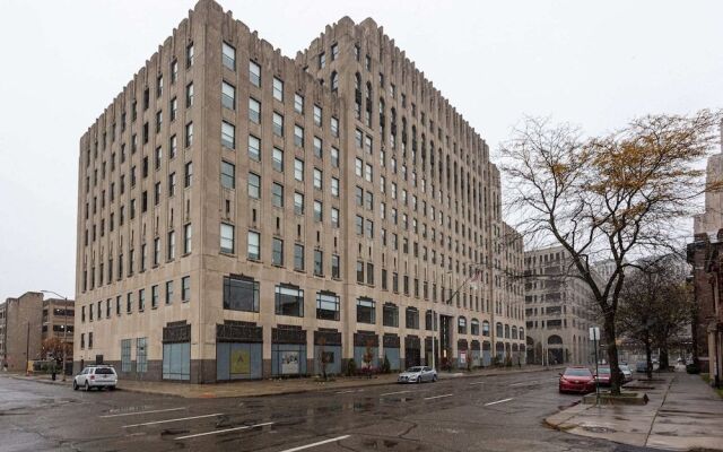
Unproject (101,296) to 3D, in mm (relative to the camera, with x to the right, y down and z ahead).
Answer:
(-26015, 7054, 57406)

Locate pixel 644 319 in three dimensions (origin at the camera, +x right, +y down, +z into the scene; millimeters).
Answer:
(26149, 8612, 53094)

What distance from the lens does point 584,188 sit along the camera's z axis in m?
24.9

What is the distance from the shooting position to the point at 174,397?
3111cm

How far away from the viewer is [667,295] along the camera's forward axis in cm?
5581

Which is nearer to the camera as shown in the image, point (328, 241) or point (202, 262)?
point (202, 262)

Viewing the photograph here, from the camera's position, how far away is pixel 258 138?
156 feet

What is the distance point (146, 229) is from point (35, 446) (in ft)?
124

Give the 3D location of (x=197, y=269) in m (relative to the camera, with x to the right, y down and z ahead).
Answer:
(-11.71, 3.10, 40.94)

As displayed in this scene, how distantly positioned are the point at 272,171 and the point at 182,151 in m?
7.51

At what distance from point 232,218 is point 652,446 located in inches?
1393

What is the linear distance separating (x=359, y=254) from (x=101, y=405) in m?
34.9

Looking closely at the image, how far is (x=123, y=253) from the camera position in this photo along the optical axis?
2104 inches

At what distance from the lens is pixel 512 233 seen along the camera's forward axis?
1083 inches

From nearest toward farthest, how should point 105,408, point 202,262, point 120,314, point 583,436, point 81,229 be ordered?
point 583,436 → point 105,408 → point 202,262 → point 120,314 → point 81,229

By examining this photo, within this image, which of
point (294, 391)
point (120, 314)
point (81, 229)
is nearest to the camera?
point (294, 391)

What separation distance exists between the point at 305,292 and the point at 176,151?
15883 mm

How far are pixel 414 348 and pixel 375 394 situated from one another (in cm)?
3718

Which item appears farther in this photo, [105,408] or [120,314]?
[120,314]

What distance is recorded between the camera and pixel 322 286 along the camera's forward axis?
52625 mm

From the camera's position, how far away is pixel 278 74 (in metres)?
50.6

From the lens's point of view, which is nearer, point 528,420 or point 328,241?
point 528,420

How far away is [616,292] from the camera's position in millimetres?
26469
